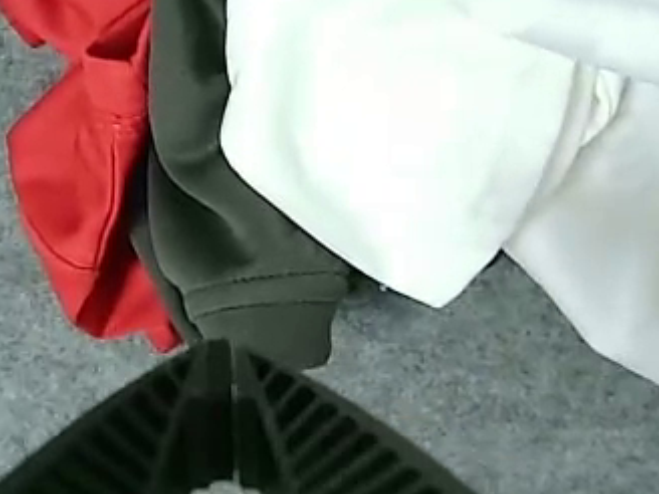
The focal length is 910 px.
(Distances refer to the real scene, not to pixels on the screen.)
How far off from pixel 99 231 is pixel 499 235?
0.122m

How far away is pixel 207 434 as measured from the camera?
121 mm

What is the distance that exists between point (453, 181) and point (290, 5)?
0.059m

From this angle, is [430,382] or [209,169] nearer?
[209,169]

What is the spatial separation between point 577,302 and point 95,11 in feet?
0.555

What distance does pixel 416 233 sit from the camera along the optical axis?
0.764 ft

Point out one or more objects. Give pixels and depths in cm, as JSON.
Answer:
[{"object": "white shirt", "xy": [527, 29], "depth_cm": 19.9}, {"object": "dark olive shirt", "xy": [224, 229], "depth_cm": 23.9}]

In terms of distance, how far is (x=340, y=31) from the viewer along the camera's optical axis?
0.715ft

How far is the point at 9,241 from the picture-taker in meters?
0.323

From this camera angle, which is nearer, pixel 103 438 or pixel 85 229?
pixel 103 438

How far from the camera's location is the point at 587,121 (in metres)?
0.220

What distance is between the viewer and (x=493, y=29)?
0.201 m

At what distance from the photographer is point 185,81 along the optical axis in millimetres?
239

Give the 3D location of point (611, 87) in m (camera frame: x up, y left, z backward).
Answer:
(0.038, -0.067, -0.219)

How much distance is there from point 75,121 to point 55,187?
23mm

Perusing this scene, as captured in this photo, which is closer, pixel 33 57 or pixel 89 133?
pixel 89 133

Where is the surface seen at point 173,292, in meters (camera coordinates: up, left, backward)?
(-0.014, 0.049, -0.281)

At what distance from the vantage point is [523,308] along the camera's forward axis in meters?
0.293
